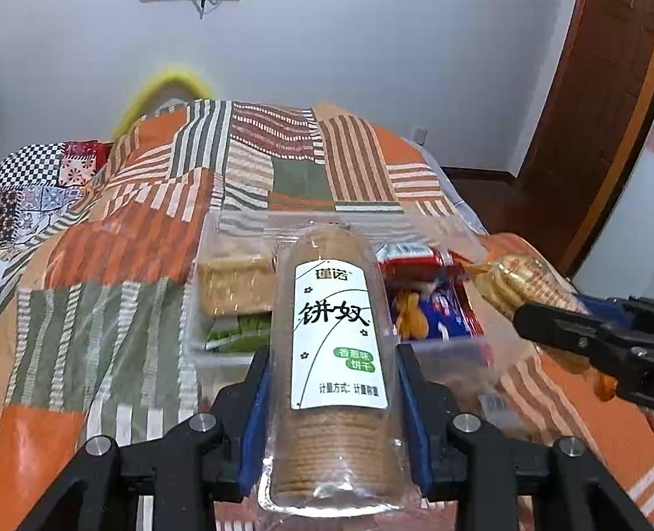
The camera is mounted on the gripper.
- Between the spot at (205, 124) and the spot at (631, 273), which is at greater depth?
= spot at (631, 273)
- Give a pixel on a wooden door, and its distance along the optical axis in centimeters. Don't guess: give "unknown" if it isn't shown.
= (612, 61), 127.4 cm
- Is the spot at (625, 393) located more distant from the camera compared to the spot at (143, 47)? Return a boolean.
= False
